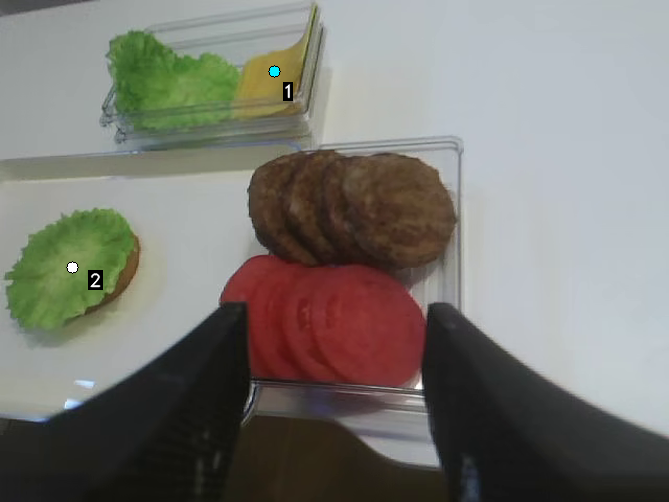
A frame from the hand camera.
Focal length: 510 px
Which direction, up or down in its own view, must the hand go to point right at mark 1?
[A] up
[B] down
[A]
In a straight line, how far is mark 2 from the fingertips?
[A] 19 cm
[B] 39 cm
[B]
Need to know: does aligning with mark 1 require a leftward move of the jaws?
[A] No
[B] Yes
[B]
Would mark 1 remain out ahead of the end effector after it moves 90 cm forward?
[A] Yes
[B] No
[B]
